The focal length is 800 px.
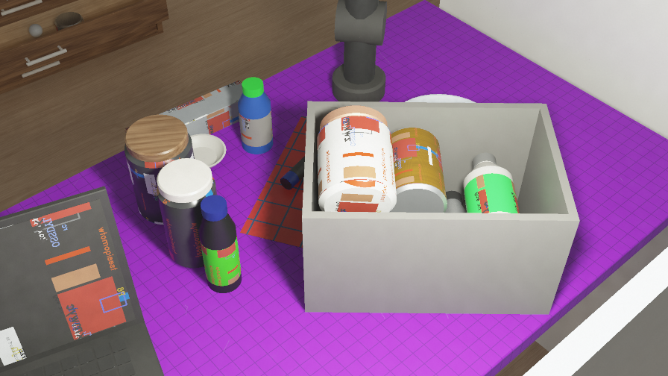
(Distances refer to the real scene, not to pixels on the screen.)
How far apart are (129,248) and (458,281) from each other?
433 millimetres

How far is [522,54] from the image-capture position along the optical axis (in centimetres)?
144.4

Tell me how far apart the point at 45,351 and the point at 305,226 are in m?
0.338

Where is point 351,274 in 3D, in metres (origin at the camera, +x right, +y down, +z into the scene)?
(0.020, 0.101, 0.931)

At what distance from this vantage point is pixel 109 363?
3.003ft

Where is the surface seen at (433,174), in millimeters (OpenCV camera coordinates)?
(117, -16, 938)

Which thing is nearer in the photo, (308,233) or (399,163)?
(308,233)

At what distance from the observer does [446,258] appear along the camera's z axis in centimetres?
90.9

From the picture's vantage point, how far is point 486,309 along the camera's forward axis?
3.203 ft

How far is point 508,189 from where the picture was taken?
96.7 centimetres

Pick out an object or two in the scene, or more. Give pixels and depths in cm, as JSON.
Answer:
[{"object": "jar", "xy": [355, 162], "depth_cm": 87.7}, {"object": "bottle", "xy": [219, 245], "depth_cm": 94.0}, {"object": "can", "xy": [417, 171], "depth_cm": 93.2}]

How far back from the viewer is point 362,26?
1167 mm

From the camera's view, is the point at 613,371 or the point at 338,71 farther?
the point at 338,71

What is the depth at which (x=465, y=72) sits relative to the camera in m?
1.330

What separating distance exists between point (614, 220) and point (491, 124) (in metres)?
0.237

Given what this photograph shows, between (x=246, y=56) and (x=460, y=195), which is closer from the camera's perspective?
(x=460, y=195)

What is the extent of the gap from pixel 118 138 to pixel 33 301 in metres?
1.493

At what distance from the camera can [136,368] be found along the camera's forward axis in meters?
0.913
